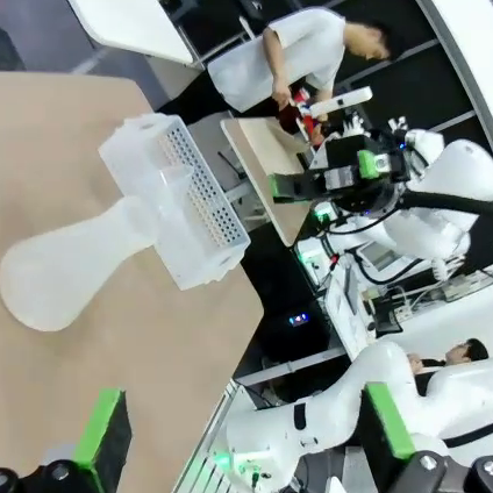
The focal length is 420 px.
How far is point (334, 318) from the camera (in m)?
1.818
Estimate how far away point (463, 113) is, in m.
3.686
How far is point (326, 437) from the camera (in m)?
0.765
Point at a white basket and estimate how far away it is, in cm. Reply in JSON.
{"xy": [137, 143], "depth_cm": 59.7}
